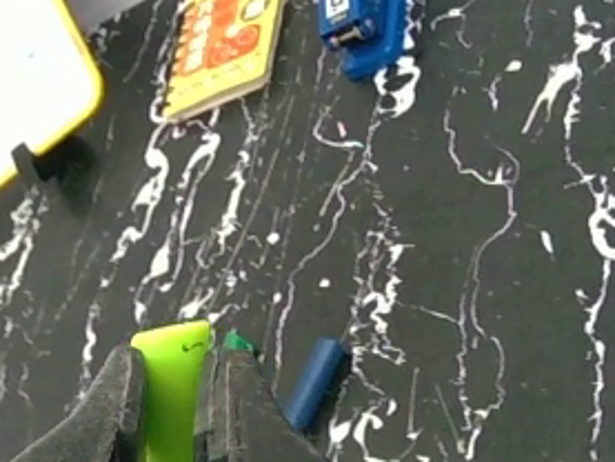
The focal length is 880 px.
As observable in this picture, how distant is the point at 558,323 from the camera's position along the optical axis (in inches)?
12.39

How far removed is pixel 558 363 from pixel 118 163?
0.341 m

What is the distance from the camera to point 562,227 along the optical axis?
335 millimetres

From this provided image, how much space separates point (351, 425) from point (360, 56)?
195mm

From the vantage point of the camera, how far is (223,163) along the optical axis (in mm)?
489

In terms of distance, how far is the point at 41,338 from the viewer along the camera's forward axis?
51.1 centimetres

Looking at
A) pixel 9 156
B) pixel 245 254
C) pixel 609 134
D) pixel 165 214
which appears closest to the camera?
pixel 609 134

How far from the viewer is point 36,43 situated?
0.585 m

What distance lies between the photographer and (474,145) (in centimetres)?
38.3

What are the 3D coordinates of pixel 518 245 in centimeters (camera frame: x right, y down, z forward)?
(8.0, 0.6, 34.2)

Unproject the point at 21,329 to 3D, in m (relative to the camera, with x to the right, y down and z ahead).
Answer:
(-0.179, 0.062, 0.530)

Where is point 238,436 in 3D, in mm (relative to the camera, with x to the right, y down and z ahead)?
(-8, 23, 98)

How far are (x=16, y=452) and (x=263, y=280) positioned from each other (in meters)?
0.179

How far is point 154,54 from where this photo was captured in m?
0.608

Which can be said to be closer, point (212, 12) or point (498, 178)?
point (498, 178)

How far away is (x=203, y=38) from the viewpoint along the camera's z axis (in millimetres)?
552

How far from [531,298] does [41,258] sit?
0.346 m

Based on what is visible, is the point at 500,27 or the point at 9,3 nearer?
the point at 500,27

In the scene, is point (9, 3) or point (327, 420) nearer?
point (327, 420)

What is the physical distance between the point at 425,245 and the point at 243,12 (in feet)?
0.775

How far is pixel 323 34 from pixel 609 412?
23.2 cm

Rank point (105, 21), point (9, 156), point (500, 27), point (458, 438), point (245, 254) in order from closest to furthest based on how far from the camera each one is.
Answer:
point (458, 438) < point (500, 27) < point (245, 254) < point (9, 156) < point (105, 21)

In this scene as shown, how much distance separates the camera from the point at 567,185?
13.54 inches
